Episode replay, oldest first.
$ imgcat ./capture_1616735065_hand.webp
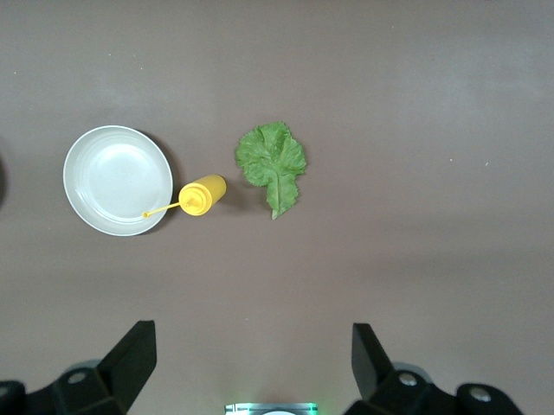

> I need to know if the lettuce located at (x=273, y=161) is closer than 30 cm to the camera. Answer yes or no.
No
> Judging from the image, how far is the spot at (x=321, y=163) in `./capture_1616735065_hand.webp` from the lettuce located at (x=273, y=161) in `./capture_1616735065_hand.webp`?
Roughly 8.9 cm
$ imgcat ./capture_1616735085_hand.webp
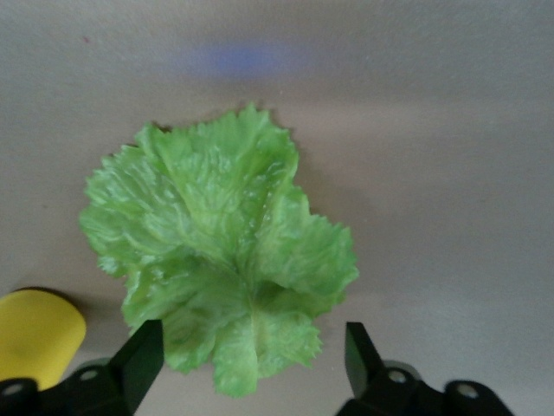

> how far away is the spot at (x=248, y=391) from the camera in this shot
Roughly 18.1 cm
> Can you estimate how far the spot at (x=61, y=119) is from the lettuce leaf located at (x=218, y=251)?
Roughly 8.6 cm
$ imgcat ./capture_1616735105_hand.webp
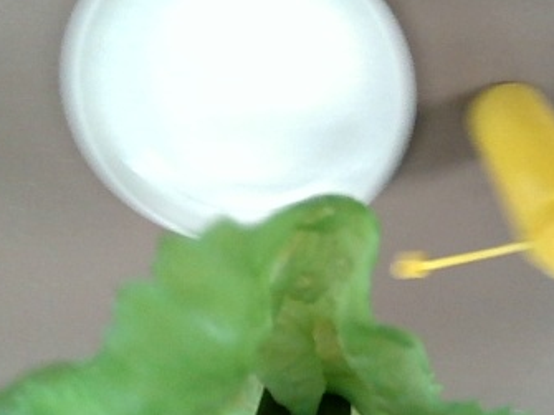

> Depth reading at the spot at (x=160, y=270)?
Roughly 13.9 cm
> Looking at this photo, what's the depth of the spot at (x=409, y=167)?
Roughly 42.0 cm
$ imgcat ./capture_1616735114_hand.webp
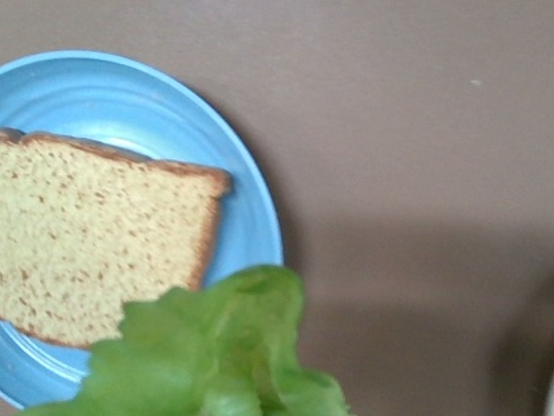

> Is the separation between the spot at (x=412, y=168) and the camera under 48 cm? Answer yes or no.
Yes
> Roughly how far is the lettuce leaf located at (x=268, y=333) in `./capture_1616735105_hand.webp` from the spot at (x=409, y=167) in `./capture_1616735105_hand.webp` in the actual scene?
Roughly 30.4 cm
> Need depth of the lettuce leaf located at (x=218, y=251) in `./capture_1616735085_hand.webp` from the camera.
Roughly 15.2 cm
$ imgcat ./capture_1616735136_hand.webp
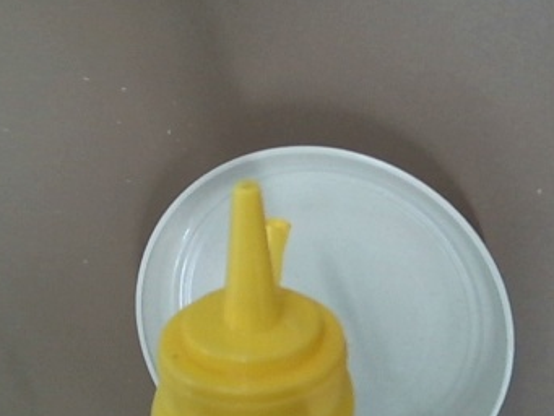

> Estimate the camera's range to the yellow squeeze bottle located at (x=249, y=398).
Roughly 11.3 cm
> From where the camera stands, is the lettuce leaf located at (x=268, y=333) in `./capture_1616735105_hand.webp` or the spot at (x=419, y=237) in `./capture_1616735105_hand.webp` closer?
The lettuce leaf located at (x=268, y=333) in `./capture_1616735105_hand.webp`
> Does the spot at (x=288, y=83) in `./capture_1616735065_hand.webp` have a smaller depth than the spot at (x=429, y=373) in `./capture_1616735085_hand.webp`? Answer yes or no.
No
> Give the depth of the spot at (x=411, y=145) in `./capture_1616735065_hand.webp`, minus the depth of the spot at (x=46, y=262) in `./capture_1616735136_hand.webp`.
19.7 cm
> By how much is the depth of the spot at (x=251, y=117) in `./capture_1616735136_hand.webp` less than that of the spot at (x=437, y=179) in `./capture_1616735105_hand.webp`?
8.9 cm
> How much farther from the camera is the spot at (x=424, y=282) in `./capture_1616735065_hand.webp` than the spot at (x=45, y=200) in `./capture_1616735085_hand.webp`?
48.6 cm
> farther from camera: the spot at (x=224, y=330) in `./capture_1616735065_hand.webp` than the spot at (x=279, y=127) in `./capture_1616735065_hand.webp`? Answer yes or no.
Yes
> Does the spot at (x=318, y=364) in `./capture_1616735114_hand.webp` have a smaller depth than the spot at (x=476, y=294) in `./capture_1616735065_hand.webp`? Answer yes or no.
Yes
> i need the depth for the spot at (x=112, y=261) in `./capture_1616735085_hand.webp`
Roughly 15.7 cm
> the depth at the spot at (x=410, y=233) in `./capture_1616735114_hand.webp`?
Roughly 26.9 cm
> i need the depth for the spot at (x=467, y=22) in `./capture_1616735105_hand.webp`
Roughly 36.8 cm
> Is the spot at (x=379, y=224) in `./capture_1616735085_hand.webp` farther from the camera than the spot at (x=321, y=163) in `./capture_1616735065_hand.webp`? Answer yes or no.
No
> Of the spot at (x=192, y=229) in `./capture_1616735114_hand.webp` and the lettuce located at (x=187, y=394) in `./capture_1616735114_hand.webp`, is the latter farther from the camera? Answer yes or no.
No
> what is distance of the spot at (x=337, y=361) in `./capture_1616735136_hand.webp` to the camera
Roughly 12.1 cm
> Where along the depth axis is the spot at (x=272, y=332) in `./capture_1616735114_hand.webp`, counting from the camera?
Roughly 13.3 cm
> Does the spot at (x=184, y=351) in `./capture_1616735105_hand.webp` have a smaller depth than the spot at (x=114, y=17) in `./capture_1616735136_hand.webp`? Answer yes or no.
Yes
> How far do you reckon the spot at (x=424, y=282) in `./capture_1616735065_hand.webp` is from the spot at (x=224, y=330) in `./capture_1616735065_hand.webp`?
Roughly 40.6 cm
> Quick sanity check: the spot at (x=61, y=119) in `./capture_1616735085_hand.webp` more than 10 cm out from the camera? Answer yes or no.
Yes
